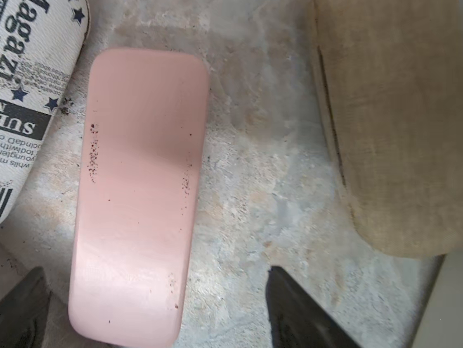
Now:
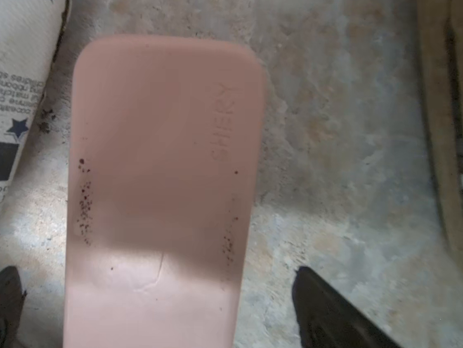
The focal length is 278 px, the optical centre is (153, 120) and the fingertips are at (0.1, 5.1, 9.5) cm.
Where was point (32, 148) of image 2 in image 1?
[55, 125]
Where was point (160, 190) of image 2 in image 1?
[142, 142]
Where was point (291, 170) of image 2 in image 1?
[234, 144]
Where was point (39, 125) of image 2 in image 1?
[61, 109]
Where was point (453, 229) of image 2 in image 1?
[339, 184]
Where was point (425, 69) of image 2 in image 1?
[314, 76]
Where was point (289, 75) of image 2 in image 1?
[232, 79]
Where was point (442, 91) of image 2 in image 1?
[322, 89]
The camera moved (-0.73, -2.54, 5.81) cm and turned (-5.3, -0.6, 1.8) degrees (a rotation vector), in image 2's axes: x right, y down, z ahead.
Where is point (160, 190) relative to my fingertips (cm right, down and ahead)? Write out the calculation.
Match in image 1: (142, 142)
Lens distortion: small
Without the rotation = (142, 142) rotated by (5.3, 0.6, -1.8) degrees = (145, 117)
Disparity in y = 117 − 190 = -73 px
Pixels from centre = 117 − 120 = -3 px
Depth = (focal length × move down − pixels from centre × move ahead) ÷ disparity = (278 × (-2.54) − (-3) × 5.81) ÷ (-73) = (-706.12 − (-17.43)) ÷ (-73) = -688.69 ÷ (-73) = 9.4 cm
Right of the camera ≈ 0.3 cm
Down from the camera ≈ 2.2 cm
From the fingertips = (right, down, depth) − fingertips = (0.3, 2.2, 9.4) − (0.1, 5.1, 9.5) = (0.2, -2.9, -0.1) cm
Would the fingertips close on that exact spot? no
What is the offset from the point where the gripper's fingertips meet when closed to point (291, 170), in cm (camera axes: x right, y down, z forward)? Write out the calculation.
Match in image 1: (234, 144)
Lens distortion: small
Without the rotation = (234, 144) rotated by (5.3, 0.6, -1.8) degrees = (237, 116)
Disparity in x = 237 − 291 = -54 px
Pixels from centre = 237 − 153 = 84 px
Depth = (focal length × move right − pixels from centre × move ahead) ÷ disparity = (278 × (-0.73) − 84 × 5.81) ÷ (-54) = (-202.94 − 488.04) ÷ (-54) = -690.98 ÷ (-54) = 12.8 cm
Right of the camera = (x − centre x) × depth ÷ focal length = (291 − 153) × 12.8 ÷ 278 = 6.4 cm
Down from the camera = (y − centre y) × depth ÷ focal length = (170 − 120) × 12.8 ÷ 278 = 2.3 cm
From the fingertips = (right, down, depth) − fingertips = (6.4, 2.3, 12.8) − (0.1, 5.1, 9.5) = (6.3, -2.8, 3.3) cm
Would the fingertips close on that exact spot? no
